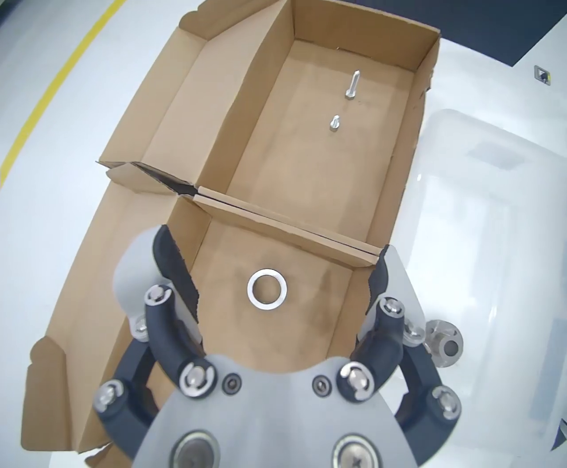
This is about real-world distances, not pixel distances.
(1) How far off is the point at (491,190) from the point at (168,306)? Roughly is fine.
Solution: 41 cm
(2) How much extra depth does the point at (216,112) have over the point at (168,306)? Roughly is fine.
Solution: 18 cm
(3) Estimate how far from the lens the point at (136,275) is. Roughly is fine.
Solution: 8 cm
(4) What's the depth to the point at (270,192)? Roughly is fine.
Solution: 29 cm
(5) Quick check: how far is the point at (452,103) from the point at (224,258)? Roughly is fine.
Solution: 41 cm
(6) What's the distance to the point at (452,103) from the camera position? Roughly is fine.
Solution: 31 cm
